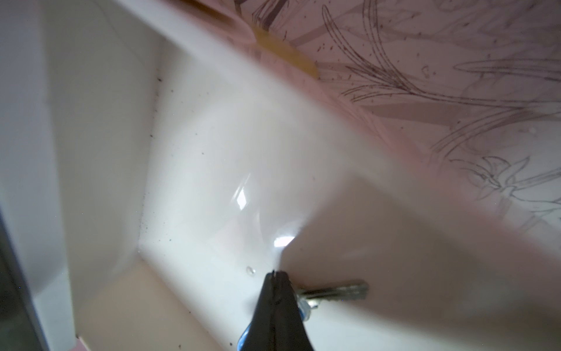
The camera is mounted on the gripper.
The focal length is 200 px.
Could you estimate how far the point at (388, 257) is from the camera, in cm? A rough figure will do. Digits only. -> 7
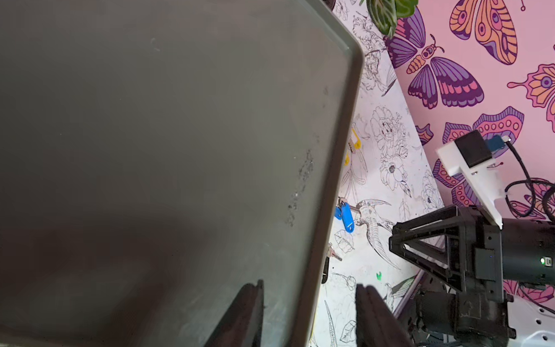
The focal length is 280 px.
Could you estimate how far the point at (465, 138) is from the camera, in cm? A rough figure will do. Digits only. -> 26
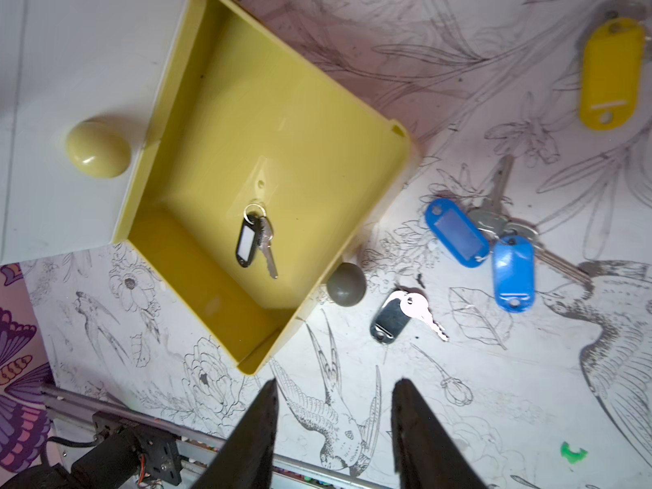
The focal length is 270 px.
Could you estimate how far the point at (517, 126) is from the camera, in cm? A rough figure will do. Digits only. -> 16
